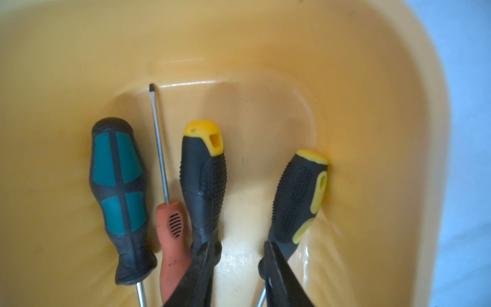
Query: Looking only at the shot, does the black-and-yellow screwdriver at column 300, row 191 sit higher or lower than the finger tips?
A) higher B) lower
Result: A) higher
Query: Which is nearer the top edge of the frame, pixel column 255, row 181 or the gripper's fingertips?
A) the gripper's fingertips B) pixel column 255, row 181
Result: B) pixel column 255, row 181
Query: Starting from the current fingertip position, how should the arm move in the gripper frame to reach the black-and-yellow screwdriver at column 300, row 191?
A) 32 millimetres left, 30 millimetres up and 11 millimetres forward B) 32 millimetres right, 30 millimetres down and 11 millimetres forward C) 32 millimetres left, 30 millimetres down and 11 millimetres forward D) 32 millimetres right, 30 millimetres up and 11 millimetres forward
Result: D) 32 millimetres right, 30 millimetres up and 11 millimetres forward
